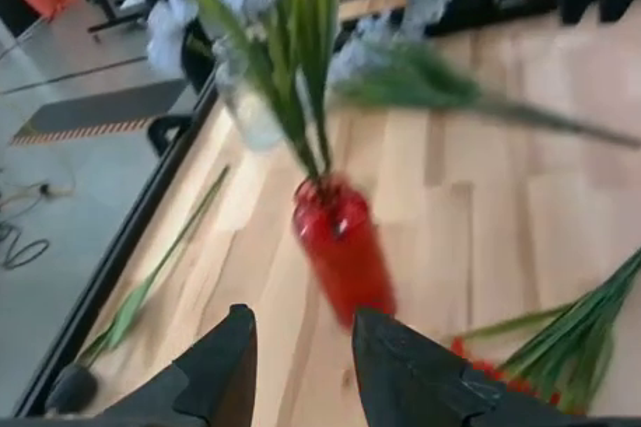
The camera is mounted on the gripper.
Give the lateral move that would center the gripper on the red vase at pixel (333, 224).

right: 0.032 m

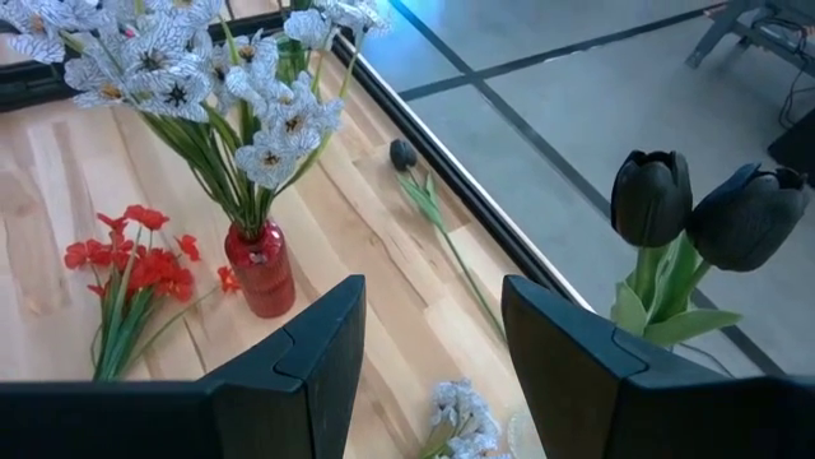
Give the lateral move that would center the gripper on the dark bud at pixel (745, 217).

right: 0.133 m

